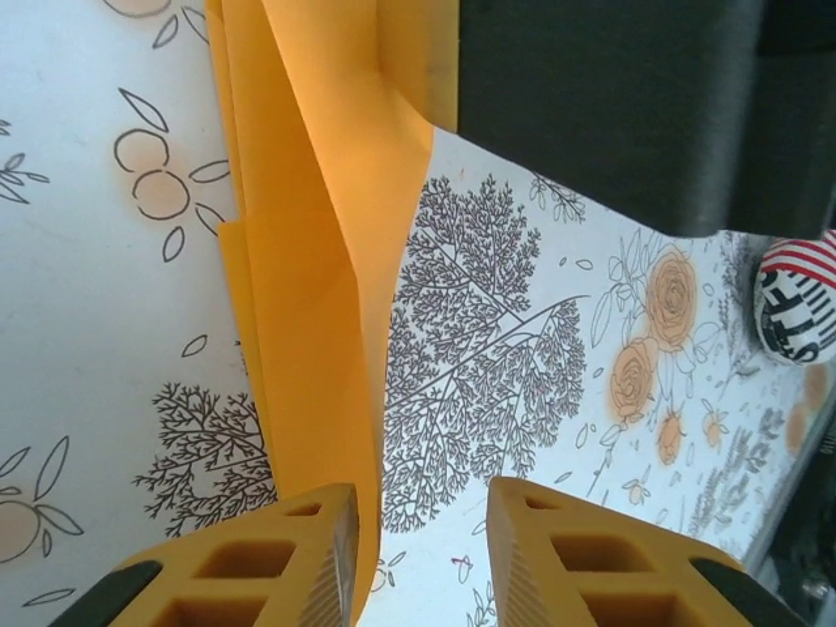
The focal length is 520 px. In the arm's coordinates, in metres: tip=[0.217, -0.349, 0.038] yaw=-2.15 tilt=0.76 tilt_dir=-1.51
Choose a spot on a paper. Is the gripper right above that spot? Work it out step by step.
Paper: at (320, 261)
Going straight down, the gripper lands at: (352, 469)
Error right in the picture ≈ -0.007 m
Error up in the picture ≈ 0.046 m
Picture right, in the arm's axes = (cos(yaw), sin(yaw)) = (cos(-2.15), sin(-2.15)) = (-0.547, -0.837)
Picture up, in the arm's axes = (-sin(yaw), cos(yaw)) = (0.837, -0.547)
Move = error right * picture right + error up * picture up = -0.007 * (-0.547, -0.837) + 0.046 * (0.837, -0.547) = (0.042, -0.019) m
Target = tip + move = (0.217, -0.349) + (0.042, -0.019) = (0.259, -0.368) m
Distance to move = sqrt(0.042^2 + (-0.019)^2) = 0.046 m
Lined up (within 0.02 m)? 0.046 >= 0.02, so no
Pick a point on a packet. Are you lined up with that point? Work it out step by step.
Packet: at (797, 298)
Going straight down, the gripper lands at: (352, 469)
Error right in the picture ≈ 0.210 m
Error up in the picture ≈ 0.036 m
Picture right, in the arm's axes = (cos(yaw), sin(yaw)) = (cos(-2.15), sin(-2.15)) = (-0.547, -0.837)
Picture up, in the arm's axes = (-sin(yaw), cos(yaw)) = (0.837, -0.547)
Move = error right * picture right + error up * picture up = 0.210 * (-0.547, -0.837) + 0.036 * (0.837, -0.547) = (-0.085, -0.195) m
Target = tip + move = (0.217, -0.349) + (-0.085, -0.195) = (0.132, -0.544) m
Distance to move = sqrt((-0.085)^2 + (-0.195)^2) = 0.213 m
Lined up (within 0.02 m)? 0.213 >= 0.02, so no
